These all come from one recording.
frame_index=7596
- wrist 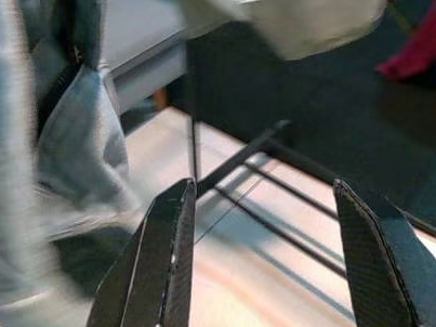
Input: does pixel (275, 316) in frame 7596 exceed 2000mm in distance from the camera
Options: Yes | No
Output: No
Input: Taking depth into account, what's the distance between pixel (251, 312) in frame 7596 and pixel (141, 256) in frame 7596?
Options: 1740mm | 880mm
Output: 880mm
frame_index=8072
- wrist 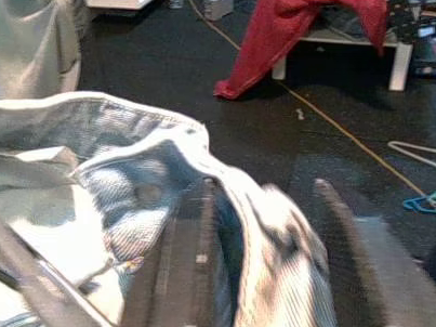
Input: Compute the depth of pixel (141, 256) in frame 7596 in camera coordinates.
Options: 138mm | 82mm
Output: 82mm
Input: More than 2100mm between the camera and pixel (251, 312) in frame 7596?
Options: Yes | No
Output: No
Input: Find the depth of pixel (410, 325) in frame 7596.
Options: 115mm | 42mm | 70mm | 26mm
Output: 70mm
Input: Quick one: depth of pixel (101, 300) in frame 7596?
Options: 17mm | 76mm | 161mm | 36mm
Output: 76mm
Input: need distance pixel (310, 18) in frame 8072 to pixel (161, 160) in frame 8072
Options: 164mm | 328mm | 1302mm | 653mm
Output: 1302mm
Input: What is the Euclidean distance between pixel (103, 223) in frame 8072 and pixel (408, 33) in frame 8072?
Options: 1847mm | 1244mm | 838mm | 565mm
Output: 1244mm
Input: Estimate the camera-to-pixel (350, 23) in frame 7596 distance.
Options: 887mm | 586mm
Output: 586mm
